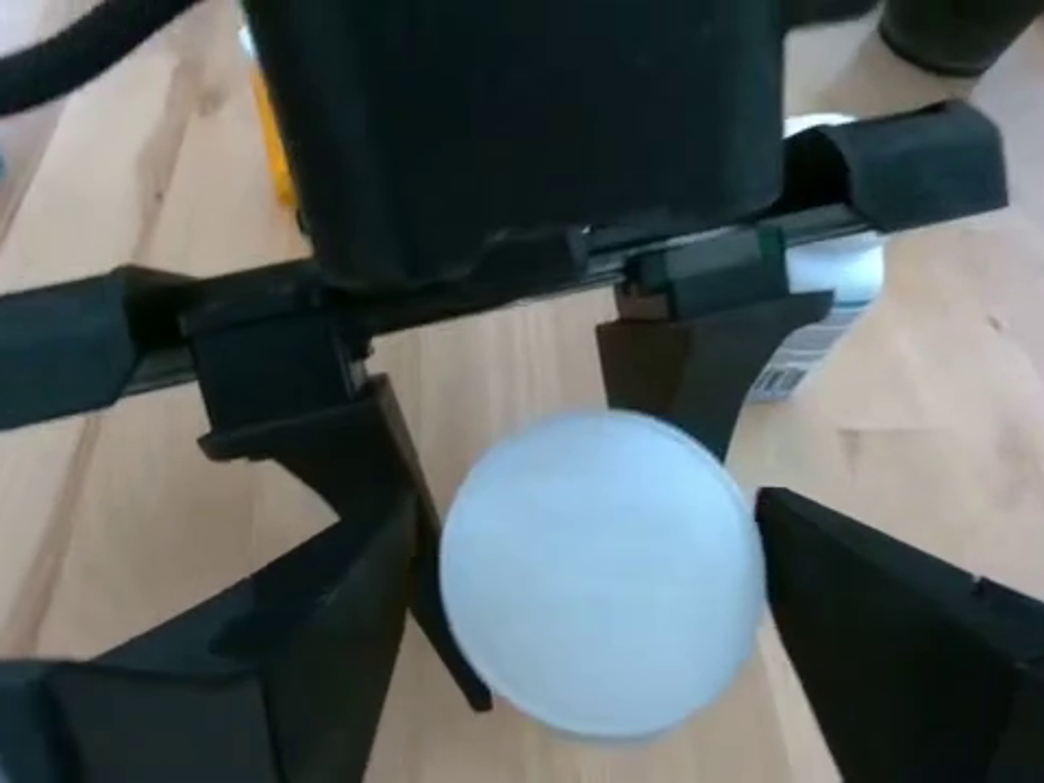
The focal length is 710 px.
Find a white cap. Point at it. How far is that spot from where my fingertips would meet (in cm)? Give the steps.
Where the fingertips would meet: pixel (582, 515), depth ≈ 10.9 cm
White cap: pixel (601, 557), depth ≈ 9.8 cm
Ahead = object depth − fingertip depth = 9.8 − 10.9 = -1.1 cm
Right of the fingertips ≈ 0.2 cm
Down from the fingertips ≈ 0.4 cm
Distance = √(ahead² + right² + down²) = √((-1.1)² + 0.2² + 0.4²) = 1.2 cm
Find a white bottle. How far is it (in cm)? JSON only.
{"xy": [838, 264], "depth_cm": 19.1}
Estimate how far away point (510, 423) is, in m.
0.223
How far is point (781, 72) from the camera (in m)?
0.065
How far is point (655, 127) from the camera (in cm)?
6.2
